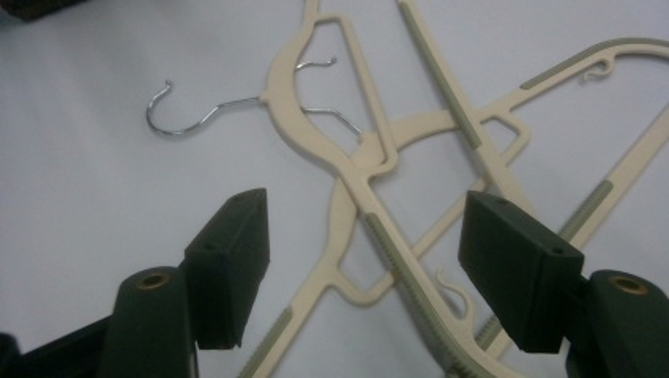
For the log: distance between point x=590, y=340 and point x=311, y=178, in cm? 15.8 cm
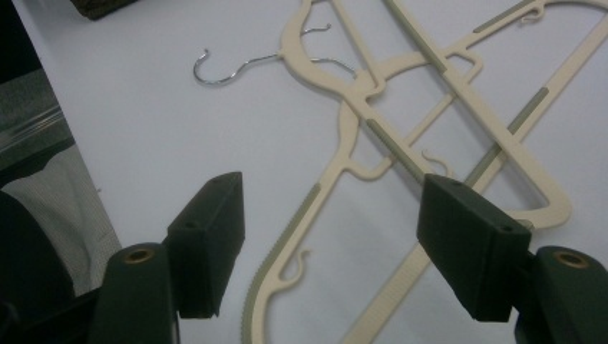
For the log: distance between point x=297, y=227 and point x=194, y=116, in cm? 13.4 cm
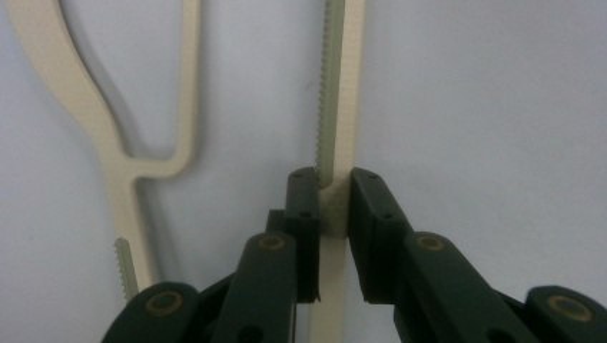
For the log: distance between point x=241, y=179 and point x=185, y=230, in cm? 3.2 cm
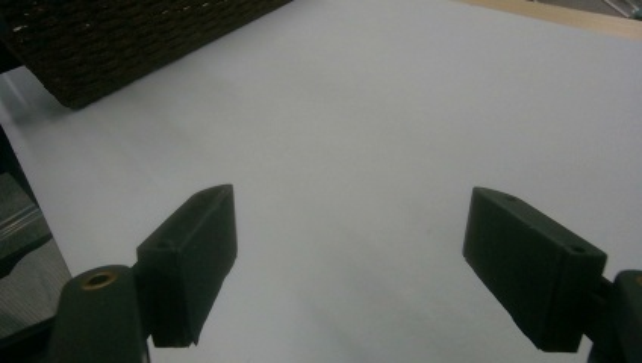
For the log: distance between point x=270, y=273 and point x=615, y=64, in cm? 35.3 cm
